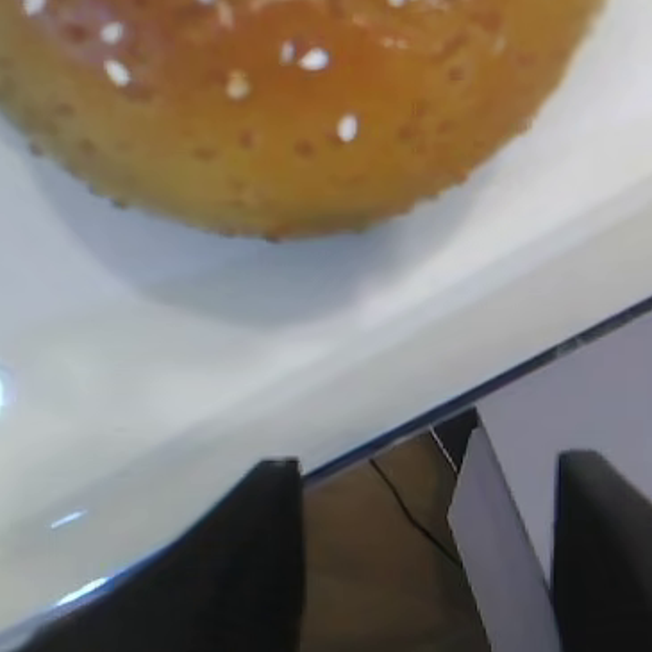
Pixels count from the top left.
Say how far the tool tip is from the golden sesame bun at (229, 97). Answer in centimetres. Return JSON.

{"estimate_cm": 6.5}

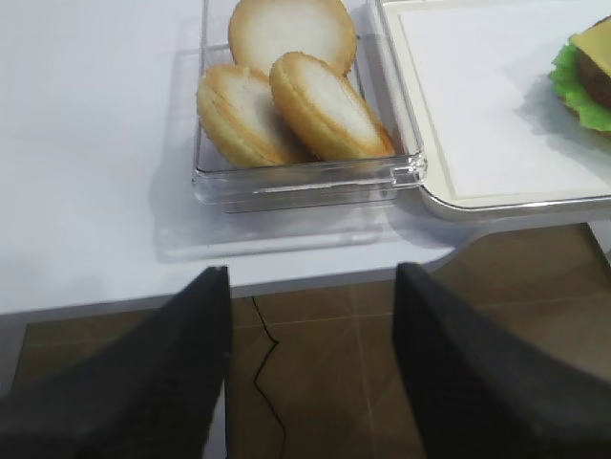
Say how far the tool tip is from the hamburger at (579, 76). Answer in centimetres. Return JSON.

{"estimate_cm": 30.1}

